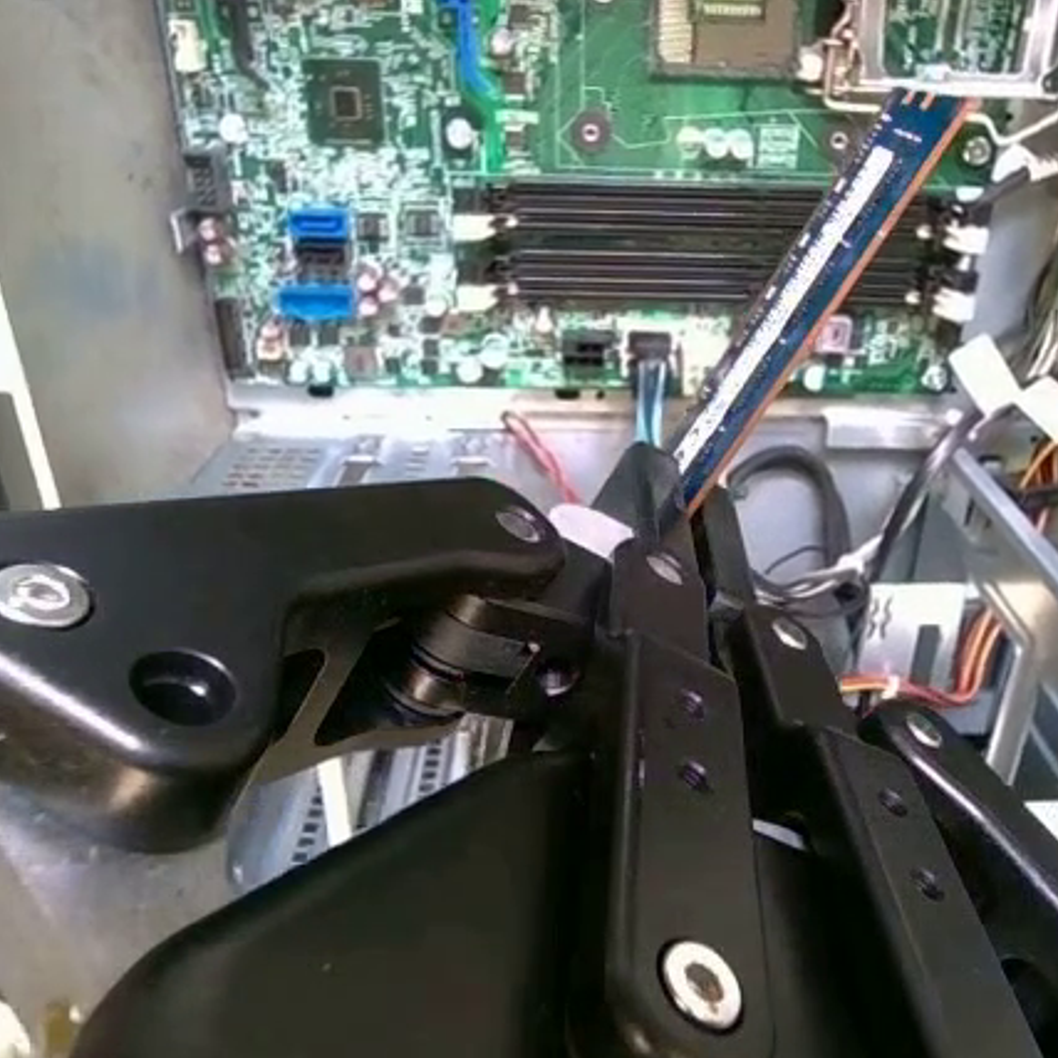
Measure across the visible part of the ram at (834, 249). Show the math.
Physical span ≈ 6.4 cm
Opposite edges: (682, 483), (934, 97)
Apparent span = √((934 - 682)² + (483 - 97)²) = 461 px
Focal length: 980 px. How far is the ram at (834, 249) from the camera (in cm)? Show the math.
Depth = focal length × physical span / apparent span = 980 × 6.4 / 461 = 13.6 cm
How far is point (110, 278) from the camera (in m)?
0.253
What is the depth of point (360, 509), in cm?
9.6
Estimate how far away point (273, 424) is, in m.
0.340
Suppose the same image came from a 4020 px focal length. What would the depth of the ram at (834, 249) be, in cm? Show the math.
Depth = focal length × physical span / apparent span = 4020 × 6.4 / 461 = 55.8 cm
